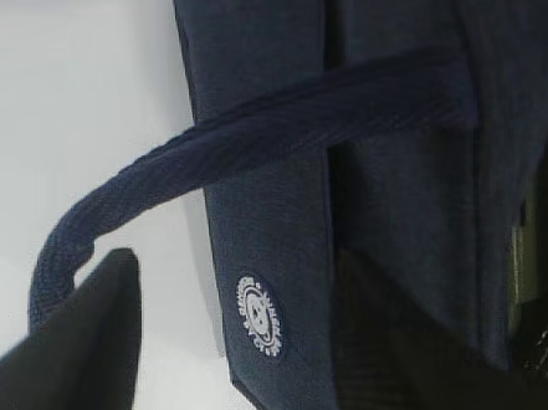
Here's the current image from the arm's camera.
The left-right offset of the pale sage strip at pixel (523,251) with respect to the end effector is 11 cm to the right.
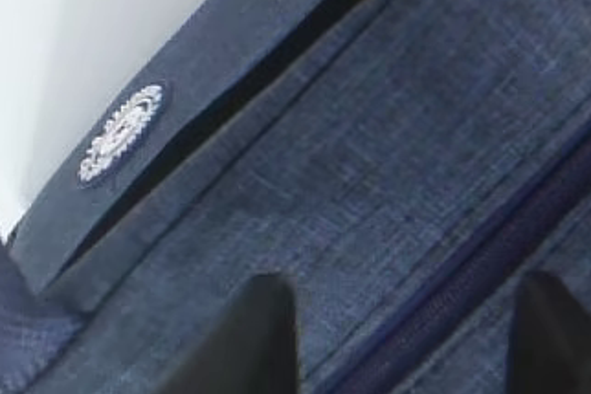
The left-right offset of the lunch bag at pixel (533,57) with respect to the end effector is 2 cm to the right.
